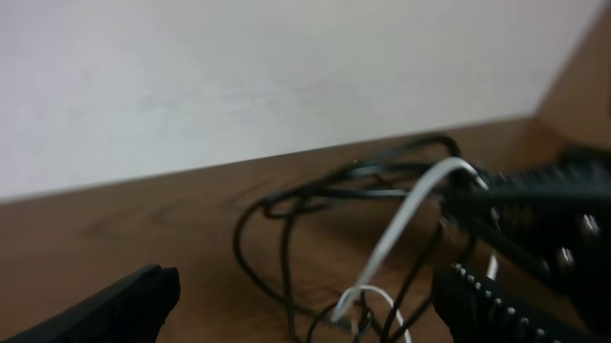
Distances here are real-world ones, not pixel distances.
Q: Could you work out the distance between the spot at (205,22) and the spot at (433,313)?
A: 0.506 metres.
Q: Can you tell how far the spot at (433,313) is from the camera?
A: 0.418 metres.
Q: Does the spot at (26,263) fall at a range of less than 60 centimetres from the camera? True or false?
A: True.
